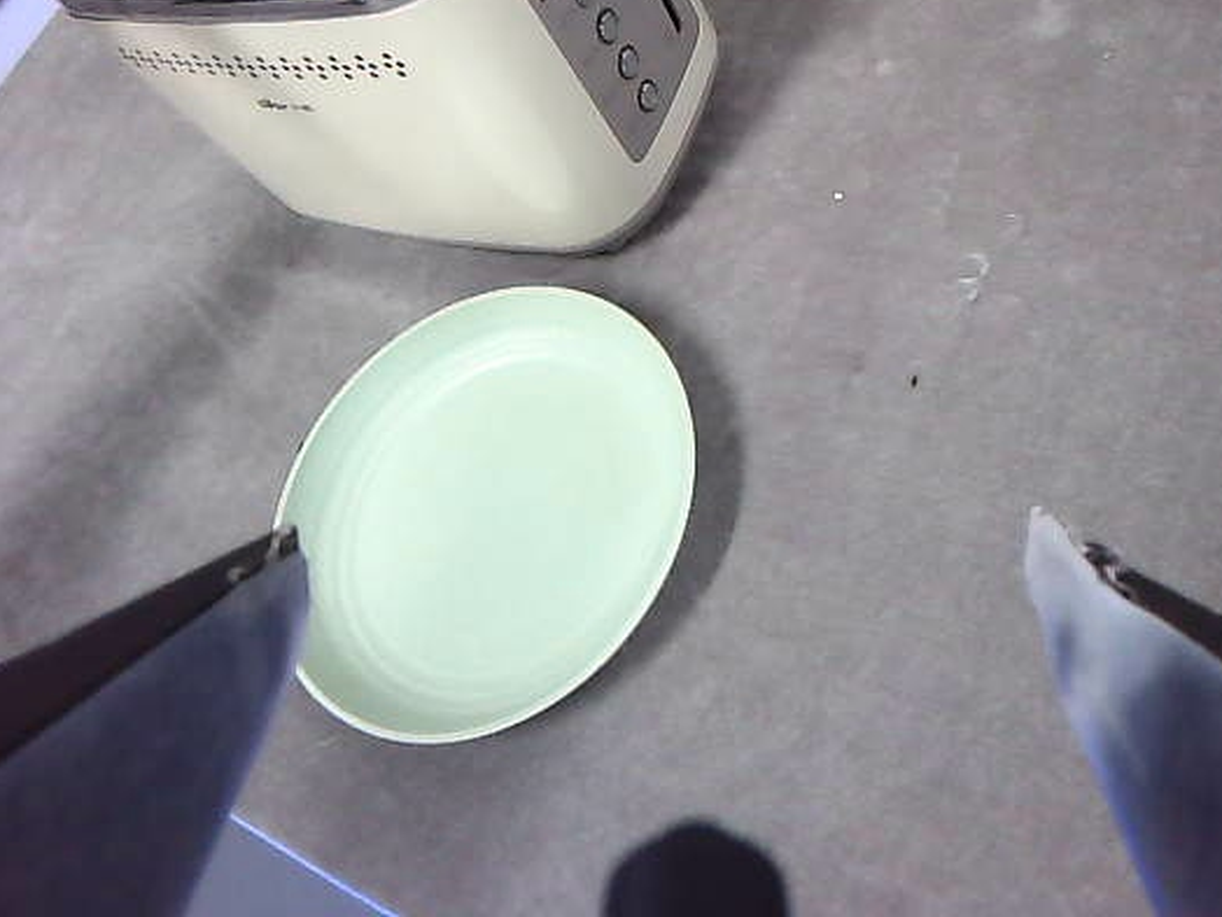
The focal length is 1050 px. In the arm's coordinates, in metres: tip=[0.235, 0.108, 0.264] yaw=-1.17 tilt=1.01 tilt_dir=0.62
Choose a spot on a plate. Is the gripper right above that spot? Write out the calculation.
Plate: pixel (490, 509)
Where the gripper would land: (937, 868)
Gap right in the picture ~ -0.170 m
Gap up in the picture ~ 0.147 m
Picture right, in the arm's axes = (cos(yaw), sin(yaw)) = (cos(-1.17), sin(-1.17)) = (0.390, -0.921)
Picture up, in the arm's axes = (-sin(yaw), cos(yaw)) = (0.921, 0.390)
Move = gap right * picture right + gap up * picture up = -0.170 * (0.390, -0.921) + 0.147 * (0.921, 0.390) = (0.069, 0.214) m
New position = tip + move = (0.235, 0.108) + (0.069, 0.214) = (0.304, 0.322) m
Length of the move = sqrt(0.069**2 + 0.214**2) = 0.225 m
Lined up (within 0.02 m)? 0.225 >= 0.02, so no
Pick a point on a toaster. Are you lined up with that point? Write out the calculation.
Toaster: pixel (404, 54)
Where the gripper would land: (937, 868)
Gap right in the picture ~ -0.137 m
Gap up in the picture ~ 0.251 m
Picture right, in the arm's axes = (cos(yaw), sin(yaw)) = (cos(-1.17), sin(-1.17)) = (0.390, -0.921)
Picture up, in the arm's axes = (-sin(yaw), cos(yaw)) = (0.921, 0.390)
Move = gap right * picture right + gap up * picture up = -0.137 * (0.390, -0.921) + 0.251 * (0.921, 0.390) = (0.178, 0.224) m
New position = tip + move = (0.235, 0.108) + (0.178, 0.224) = (0.413, 0.332) m
Length of the move = sqrt(0.178**2 + 0.224**2) = 0.286 m
Lined up (within 0.02 m)? 0.286 >= 0.02, so no
